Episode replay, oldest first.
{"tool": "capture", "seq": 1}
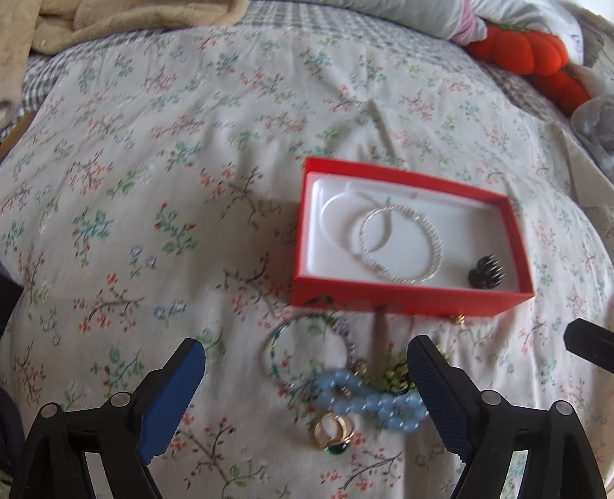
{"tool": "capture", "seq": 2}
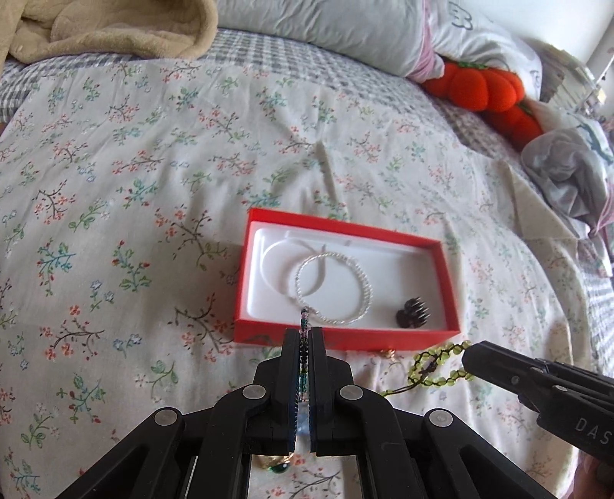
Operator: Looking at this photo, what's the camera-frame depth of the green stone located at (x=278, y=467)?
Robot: 16.3 cm
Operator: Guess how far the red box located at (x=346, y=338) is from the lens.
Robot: 20.3 cm
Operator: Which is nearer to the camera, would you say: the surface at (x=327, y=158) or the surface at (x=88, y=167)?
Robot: The surface at (x=88, y=167)
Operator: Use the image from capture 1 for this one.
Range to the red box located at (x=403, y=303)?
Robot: 18.1 cm
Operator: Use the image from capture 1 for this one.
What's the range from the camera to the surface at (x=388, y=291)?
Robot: 16.3 cm
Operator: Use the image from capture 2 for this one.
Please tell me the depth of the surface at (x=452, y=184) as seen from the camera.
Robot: 46.0 cm
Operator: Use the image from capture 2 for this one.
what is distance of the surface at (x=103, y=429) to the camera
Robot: 13.7 cm
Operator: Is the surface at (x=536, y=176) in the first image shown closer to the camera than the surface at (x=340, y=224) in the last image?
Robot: No
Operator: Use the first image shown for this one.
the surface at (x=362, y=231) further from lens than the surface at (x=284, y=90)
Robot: No
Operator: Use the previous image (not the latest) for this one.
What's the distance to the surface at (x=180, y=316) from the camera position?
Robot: 18.1 cm
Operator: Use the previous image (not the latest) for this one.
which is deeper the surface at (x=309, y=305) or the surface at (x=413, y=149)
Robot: The surface at (x=413, y=149)
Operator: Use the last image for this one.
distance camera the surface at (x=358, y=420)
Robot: 7.0 cm
